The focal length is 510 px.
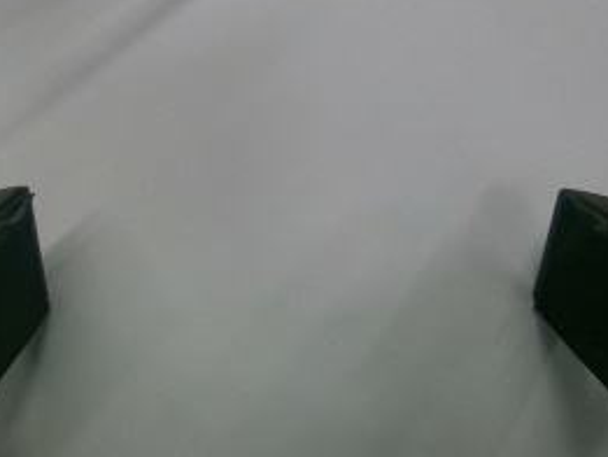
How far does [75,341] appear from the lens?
90 millimetres

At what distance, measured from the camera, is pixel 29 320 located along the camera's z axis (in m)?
0.076

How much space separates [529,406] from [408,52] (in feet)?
0.264

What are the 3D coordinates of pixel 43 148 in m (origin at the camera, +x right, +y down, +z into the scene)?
(-0.056, -0.017, 0.103)

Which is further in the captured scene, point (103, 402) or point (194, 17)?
point (194, 17)

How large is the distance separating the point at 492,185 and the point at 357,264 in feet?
0.115

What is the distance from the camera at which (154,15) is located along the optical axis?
120 millimetres

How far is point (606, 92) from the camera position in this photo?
0.405ft

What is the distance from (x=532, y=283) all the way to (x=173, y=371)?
7.1 centimetres

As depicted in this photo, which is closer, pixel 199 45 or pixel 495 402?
pixel 495 402

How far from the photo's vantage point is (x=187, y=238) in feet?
0.326

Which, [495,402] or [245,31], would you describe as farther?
[245,31]

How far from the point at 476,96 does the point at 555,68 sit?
0.022m

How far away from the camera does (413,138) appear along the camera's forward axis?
0.372 feet

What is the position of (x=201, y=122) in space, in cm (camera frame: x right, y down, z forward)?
(-2.3, -2.4, 11.0)

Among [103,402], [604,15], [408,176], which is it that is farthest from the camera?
[604,15]

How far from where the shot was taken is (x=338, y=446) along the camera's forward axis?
0.089 meters

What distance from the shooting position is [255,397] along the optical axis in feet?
0.295

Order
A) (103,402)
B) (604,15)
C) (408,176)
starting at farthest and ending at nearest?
(604,15) → (408,176) → (103,402)

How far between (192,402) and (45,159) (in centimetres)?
5.9

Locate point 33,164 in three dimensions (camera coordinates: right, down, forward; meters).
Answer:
(-0.058, -0.014, 0.102)

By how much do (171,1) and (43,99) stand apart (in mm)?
40

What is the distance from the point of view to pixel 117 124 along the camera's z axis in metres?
0.107
